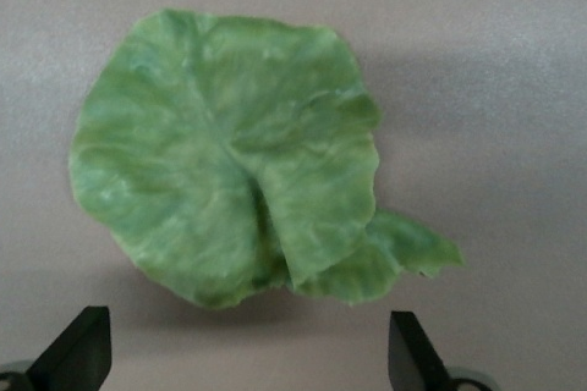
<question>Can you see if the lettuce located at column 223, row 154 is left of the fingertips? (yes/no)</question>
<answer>yes</answer>
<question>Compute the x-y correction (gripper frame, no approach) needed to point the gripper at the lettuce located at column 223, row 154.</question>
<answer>left by 1.1 cm, then up by 6.1 cm</answer>
